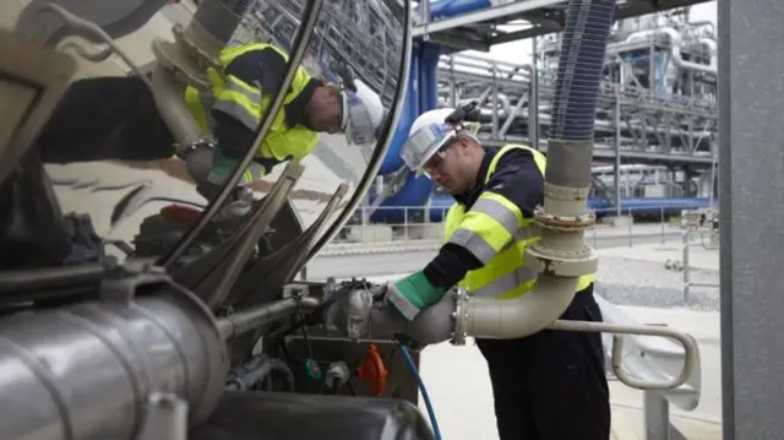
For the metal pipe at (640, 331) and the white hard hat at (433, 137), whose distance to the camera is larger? the white hard hat
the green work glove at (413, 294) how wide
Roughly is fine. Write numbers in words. twelve centimetres
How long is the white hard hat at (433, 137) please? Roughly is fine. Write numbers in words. thirty-one centimetres
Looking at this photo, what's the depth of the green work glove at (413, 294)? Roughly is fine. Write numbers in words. three hundred fifty-five centimetres
